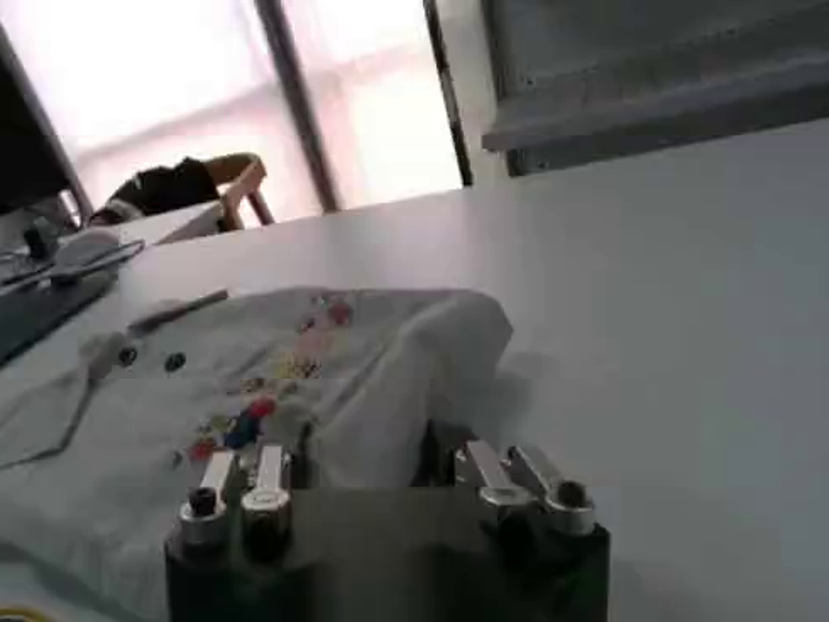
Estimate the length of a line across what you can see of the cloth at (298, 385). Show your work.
Actual span ≈ 23.8 cm
Edges: (13, 544), (466, 293)
Apparent span = sqrt((466 - 13)^2 + (544 - 293)^2) = 518 px
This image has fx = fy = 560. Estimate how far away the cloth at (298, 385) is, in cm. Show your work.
Distance from the camera = focal length * actual span / apparent span = 560 * 23.8 / 518 = 25.7 cm
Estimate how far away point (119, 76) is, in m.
2.083
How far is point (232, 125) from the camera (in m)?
2.003
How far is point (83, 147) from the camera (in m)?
2.328
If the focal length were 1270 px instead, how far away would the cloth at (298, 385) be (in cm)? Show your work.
Distance from the camera = focal length * actual span / apparent span = 1270 * 23.8 / 518 = 58.4 cm
